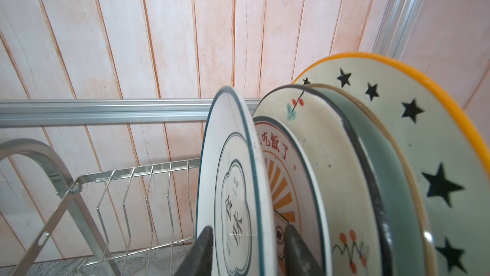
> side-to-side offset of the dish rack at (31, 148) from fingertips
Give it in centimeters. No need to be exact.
20 centimeters left
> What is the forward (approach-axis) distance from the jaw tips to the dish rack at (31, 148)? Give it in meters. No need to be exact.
0.08 meters
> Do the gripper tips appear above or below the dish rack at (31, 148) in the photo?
below
